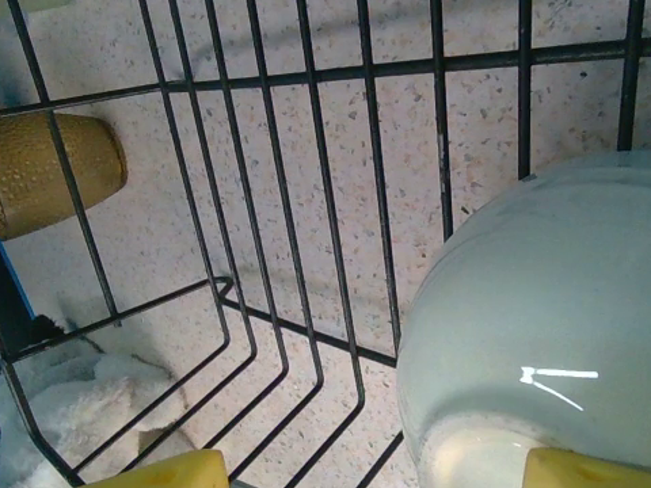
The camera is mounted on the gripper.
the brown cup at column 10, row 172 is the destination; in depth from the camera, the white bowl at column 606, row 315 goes farther
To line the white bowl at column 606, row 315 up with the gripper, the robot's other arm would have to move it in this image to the left.
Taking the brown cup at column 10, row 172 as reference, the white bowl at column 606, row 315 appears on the right side in the photo.
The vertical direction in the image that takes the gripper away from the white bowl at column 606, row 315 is down.
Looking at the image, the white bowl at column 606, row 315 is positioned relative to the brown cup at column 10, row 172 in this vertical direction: down.
